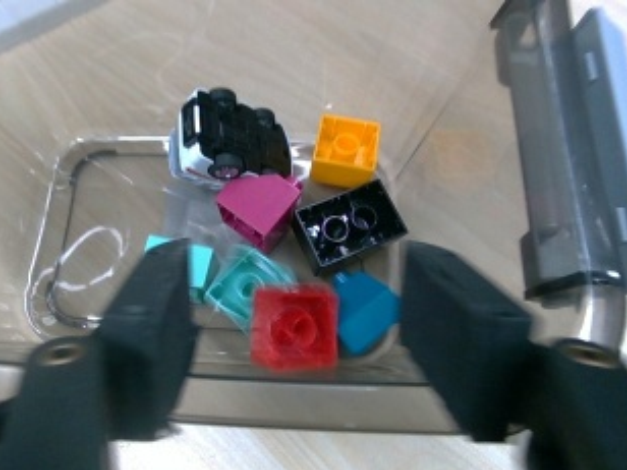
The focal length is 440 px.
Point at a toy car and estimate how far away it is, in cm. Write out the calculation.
Pixel: (231, 137)
Opposite edges: (230, 90), (230, 178)
Apparent size = 178 - 90 = 88 px
Actual size ≈ 4.4 cm
Depth = focal length * actual size / apparent size = 440 * 4.4 / 88 = 22.0 cm
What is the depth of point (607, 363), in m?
0.06
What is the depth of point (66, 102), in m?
0.28
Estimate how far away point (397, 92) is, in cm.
27.2
